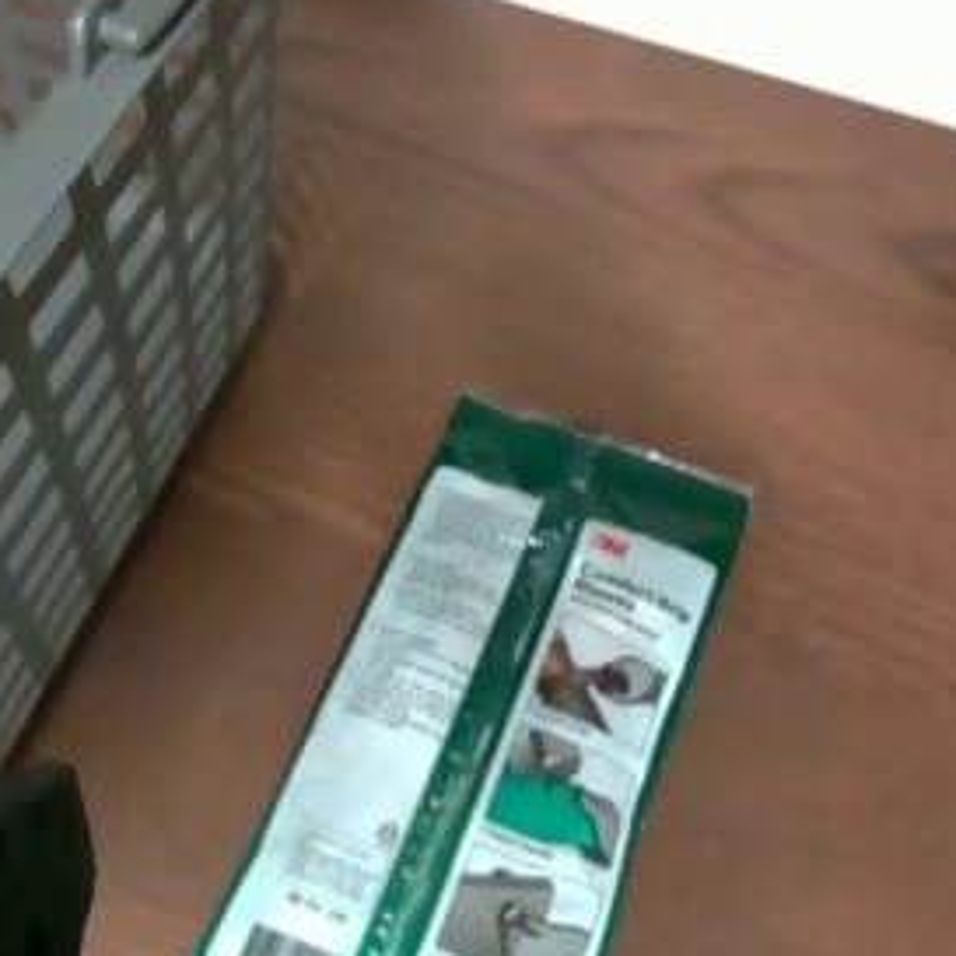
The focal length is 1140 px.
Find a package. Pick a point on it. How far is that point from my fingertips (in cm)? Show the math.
Where the fingertips would meet: at (525, 827), depth ≈ 9.5 cm
Package: at (425, 901), depth ≈ 40.8 cm
Ahead = object depth - fingertip depth = 40.8 - 9.5 = 31.3 cm
Right of the fingertips ≈ -3.9 cm
Down from the fingertips ≈ 13.8 cm
Distance = √(ahead² + right² + down²) = √(31.3² + (-3.9)² + 13.8²) = 34.4 cm
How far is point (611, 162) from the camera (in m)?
0.615
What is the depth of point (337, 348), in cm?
53.5
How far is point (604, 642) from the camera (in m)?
0.466
